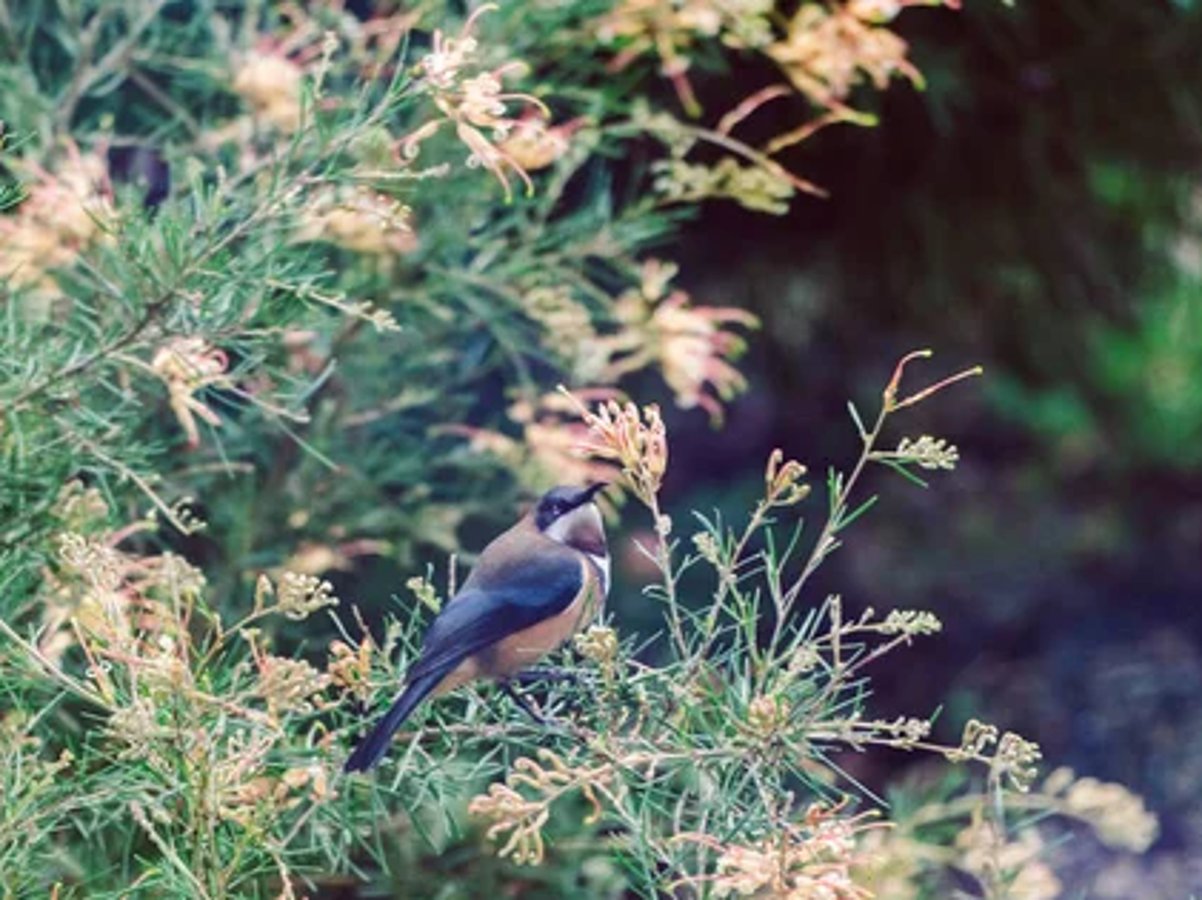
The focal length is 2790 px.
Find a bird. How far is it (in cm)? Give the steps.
Position in the image: (509, 610)
Opposite edges: (352, 770), (603, 484)
Size in pixels = sqrt((603 - 352)^2 + (770 - 484)^2) = 381 px
Physical size: about 14.0 cm
Depth = focal length * physical size / size in pixels = 2790 * 14.0 / 381 = 102.5 cm
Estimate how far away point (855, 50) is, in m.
1.27
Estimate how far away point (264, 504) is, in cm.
130.5
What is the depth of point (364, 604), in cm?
146.1
